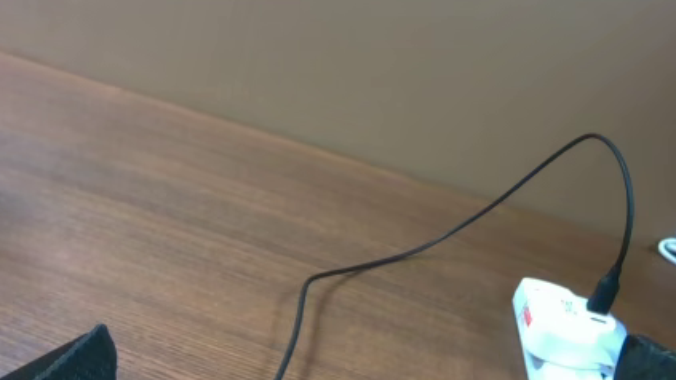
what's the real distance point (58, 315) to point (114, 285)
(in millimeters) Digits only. 41
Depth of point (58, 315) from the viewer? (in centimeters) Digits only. 33.0
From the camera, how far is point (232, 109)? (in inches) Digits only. 25.6
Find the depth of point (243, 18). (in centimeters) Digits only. 59.6
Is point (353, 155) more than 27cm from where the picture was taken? yes
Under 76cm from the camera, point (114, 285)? yes
